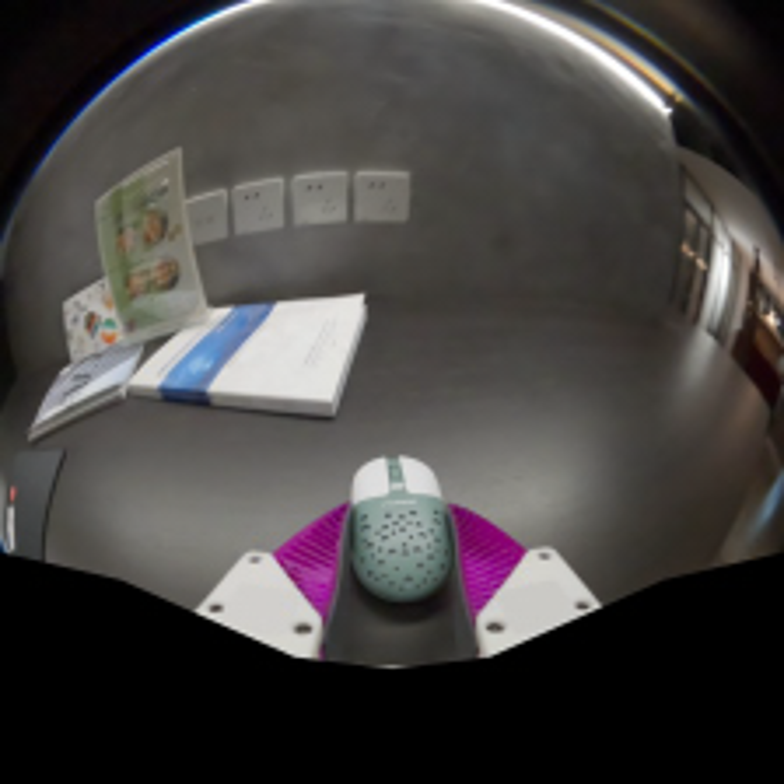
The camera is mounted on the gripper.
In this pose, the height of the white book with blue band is 3.6 centimeters.
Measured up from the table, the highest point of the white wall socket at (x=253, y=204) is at 23.0 centimeters.
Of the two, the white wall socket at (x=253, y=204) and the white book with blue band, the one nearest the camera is the white book with blue band.
